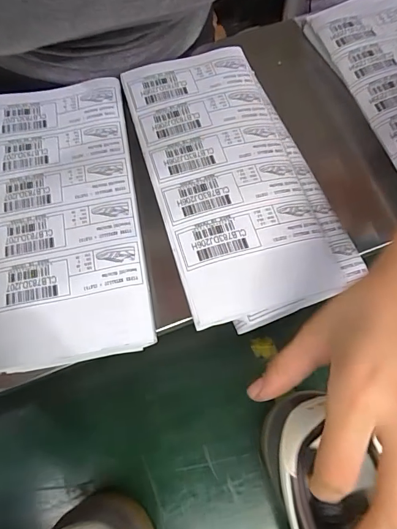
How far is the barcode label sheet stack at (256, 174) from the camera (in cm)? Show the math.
Endpoints: (207, 51), (287, 316)
True span ~ 23.1 cm
Span in the image = sqrt((287 - 207)**2 + (316 - 51)**2) = 277 px
Focal length ~ 410 px
Distance from the camera = focal length * true span / span in the image = 410 * 23.1 / 277 = 34.2 cm
